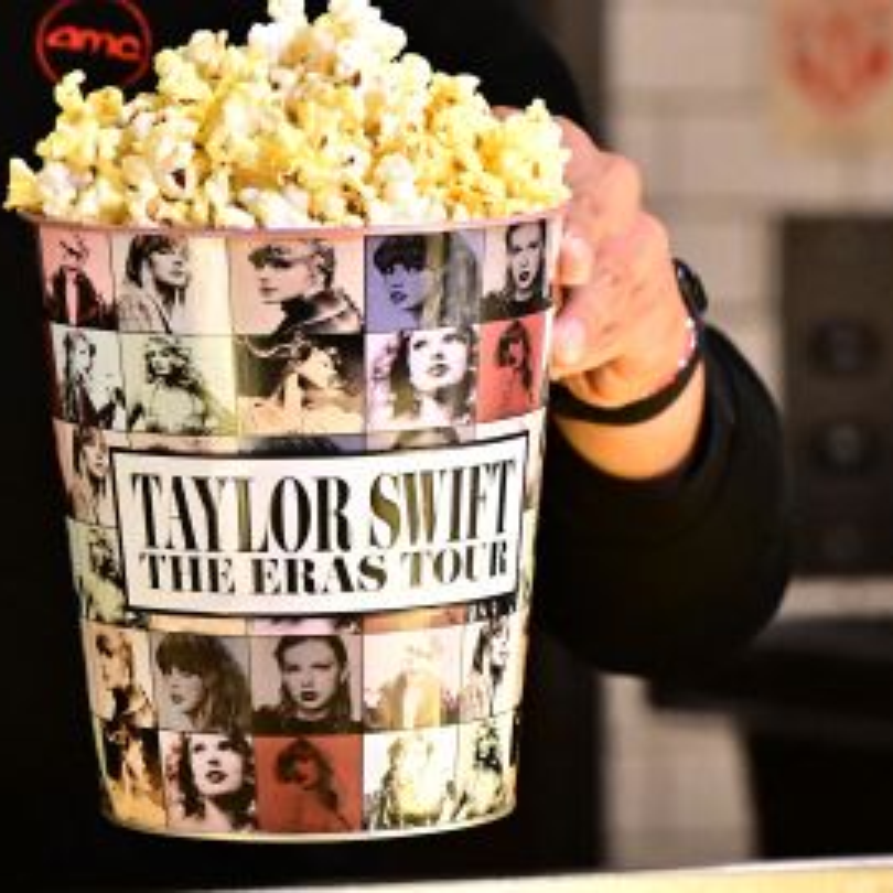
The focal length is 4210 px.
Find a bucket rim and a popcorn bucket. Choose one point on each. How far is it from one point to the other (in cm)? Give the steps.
Bucket rim: at (296, 233), depth ≈ 141.1 cm
Popcorn bucket: at (302, 517), depth ≈ 144.8 cm
Gap in the image plane ≈ 9.6 cm
Depth gap = 144.8 − 141.1 = 3.7 cm
Straight-line distance = √(gap in the image plane² + depth gap²) = √(9.6² + 3.7²) = 10.3 cm
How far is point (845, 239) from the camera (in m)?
1.725
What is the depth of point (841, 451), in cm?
173.4
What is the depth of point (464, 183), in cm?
143.2
